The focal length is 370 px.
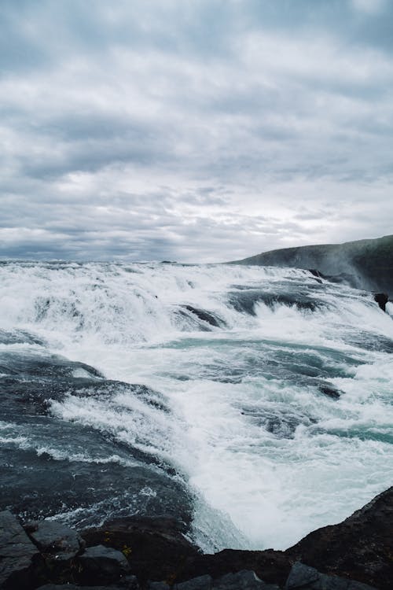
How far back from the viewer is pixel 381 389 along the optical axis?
10.2 metres

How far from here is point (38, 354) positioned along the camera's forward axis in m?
11.5

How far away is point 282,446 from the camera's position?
680cm

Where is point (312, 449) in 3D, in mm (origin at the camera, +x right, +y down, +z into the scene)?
(2113, 2815, 6750)

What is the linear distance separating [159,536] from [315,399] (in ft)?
19.9

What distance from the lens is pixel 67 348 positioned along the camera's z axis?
13.8 metres

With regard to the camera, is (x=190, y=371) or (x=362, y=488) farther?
(x=190, y=371)

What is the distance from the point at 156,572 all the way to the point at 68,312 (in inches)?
579

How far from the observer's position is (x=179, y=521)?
14.4 ft

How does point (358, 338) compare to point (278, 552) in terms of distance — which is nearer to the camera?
point (278, 552)

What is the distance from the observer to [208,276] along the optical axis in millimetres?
30625

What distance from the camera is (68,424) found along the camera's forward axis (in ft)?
21.6

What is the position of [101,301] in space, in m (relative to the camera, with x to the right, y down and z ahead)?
(-4.46, 0.31, 17.45)

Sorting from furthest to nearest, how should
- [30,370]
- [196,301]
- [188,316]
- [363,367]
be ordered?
[196,301]
[188,316]
[363,367]
[30,370]

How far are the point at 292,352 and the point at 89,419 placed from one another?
8.85 metres

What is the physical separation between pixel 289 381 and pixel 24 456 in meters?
6.88

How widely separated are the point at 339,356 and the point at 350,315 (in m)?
9.83

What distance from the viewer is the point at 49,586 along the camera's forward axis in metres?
2.54

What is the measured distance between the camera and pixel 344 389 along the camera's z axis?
998 centimetres

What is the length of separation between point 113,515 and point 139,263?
123 feet

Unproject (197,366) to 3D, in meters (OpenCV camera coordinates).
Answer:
(0.04, 2.25, 11.57)

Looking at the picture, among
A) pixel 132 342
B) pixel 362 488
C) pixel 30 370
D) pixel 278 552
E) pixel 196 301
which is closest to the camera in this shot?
pixel 278 552
